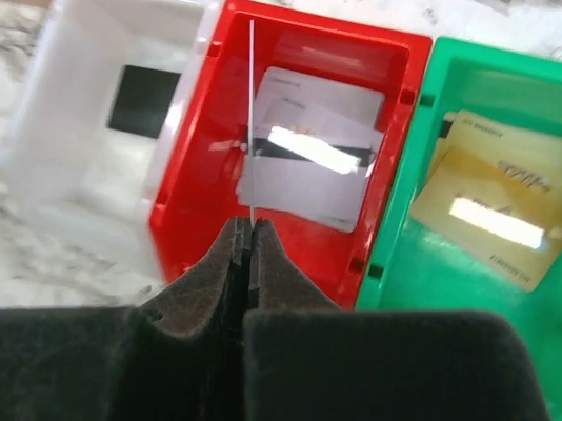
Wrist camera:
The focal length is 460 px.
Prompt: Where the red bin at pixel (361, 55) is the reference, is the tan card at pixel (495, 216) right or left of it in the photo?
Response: right

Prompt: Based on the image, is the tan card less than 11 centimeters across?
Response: yes

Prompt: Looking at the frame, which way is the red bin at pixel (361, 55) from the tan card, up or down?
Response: up

